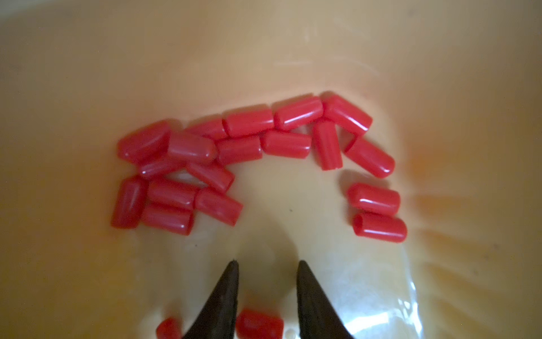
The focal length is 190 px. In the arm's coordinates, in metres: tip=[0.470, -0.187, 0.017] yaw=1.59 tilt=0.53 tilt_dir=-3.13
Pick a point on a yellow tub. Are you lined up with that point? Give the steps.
Yellow tub: pixel (475, 207)
Going straight down, the gripper lands at: (269, 272)
Gap right in the image ≈ 0.069 m
Gap up in the image ≈ 0.035 m
Image right, in the arm's axes = (cos(yaw), sin(yaw)) = (cos(1.59), sin(1.59)) = (-0.019, 1.000)
Image up, in the arm's axes = (-sin(yaw), cos(yaw)) = (-1.000, -0.019)
Move = gap right × image right + gap up × image up = 0.069 × (-0.019, 1.000) + 0.035 × (-1.000, -0.019) = (-0.036, 0.068) m
Goal = tip + move = (0.470, -0.187) + (-0.036, 0.068) = (0.434, -0.119) m
Length of the move = √((-0.036)² + 0.068²) = 0.077 m
Lined up (within 0.02 m)? 0.077 ≥ 0.02, so no
